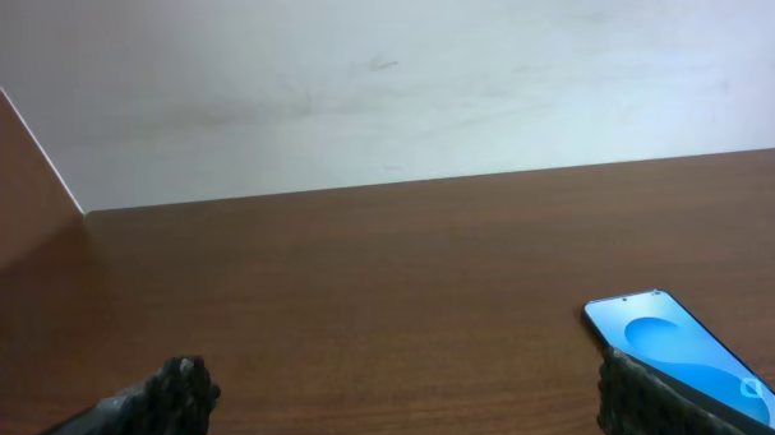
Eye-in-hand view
If the hand keeps moving straight where it points, how far until the fingertips are level with the phone seen at (642,323)? Report lengths in inches.
7.2 inches.

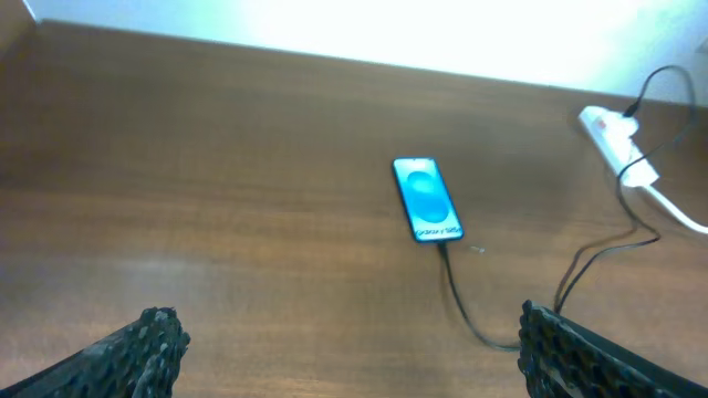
If the hand keeps moving straight where it points, how far until the fingertips are level with the phone seen at (436,226)? Report lengths in inches.
15.0 inches.

